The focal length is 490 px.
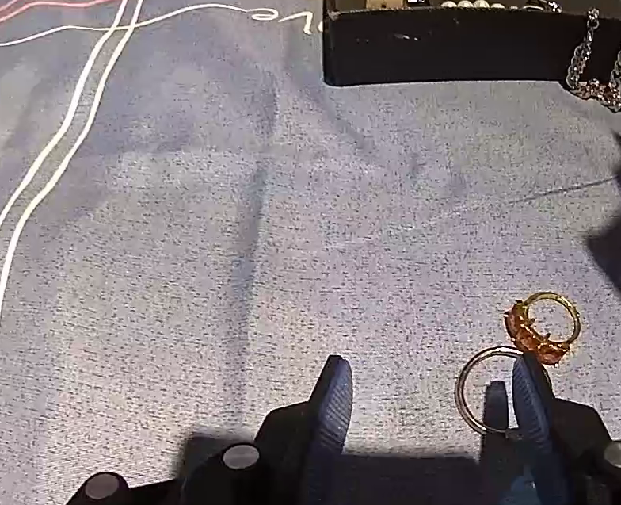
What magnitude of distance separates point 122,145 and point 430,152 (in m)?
0.135

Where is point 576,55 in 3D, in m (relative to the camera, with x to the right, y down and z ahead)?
(0.123, -0.096, 0.194)

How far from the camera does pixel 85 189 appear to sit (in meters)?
0.192

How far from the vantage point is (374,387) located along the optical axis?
5.60 inches

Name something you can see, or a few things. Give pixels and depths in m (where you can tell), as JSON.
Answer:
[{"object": "silver ring", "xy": [481, 388]}, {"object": "bed", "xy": [135, 260], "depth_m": 0.172}, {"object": "black jewelry box", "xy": [499, 54], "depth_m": 0.199}, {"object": "gold ring", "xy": [544, 327]}]

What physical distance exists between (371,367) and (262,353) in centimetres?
3.4

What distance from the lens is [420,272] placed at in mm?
161

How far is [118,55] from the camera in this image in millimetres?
237

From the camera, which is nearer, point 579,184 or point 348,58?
point 579,184

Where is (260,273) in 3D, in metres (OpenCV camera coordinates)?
(-0.017, 0.007, 0.166)

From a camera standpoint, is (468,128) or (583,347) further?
(468,128)

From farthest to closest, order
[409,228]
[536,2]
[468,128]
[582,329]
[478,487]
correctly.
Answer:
1. [536,2]
2. [468,128]
3. [409,228]
4. [582,329]
5. [478,487]

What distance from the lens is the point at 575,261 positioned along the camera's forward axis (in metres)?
0.157

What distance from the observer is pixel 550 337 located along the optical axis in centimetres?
14.2

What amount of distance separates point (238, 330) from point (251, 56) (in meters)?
0.139

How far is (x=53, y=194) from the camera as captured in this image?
19.1 cm

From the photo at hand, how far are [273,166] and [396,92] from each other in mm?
70

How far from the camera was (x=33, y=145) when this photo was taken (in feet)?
0.683
